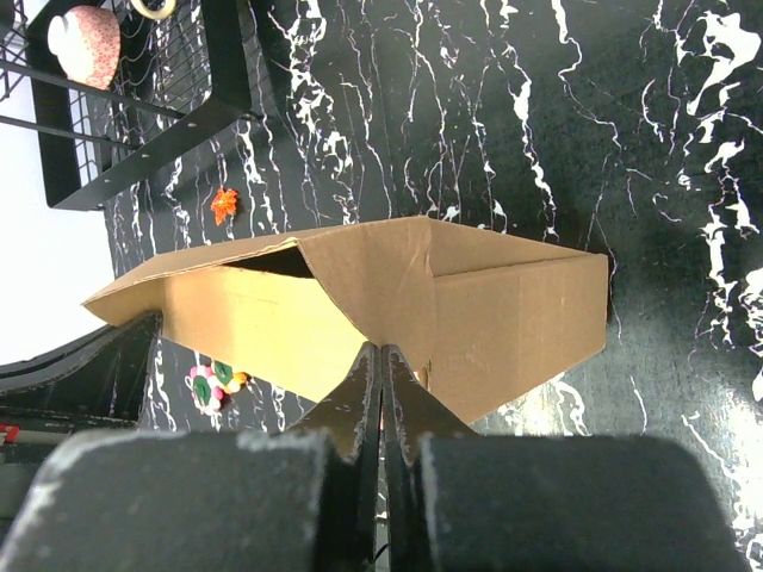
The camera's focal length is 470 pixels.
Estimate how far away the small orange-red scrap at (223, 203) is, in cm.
58.1
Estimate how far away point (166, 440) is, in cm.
3.4
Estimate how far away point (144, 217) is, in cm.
69.7
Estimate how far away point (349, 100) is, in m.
0.444
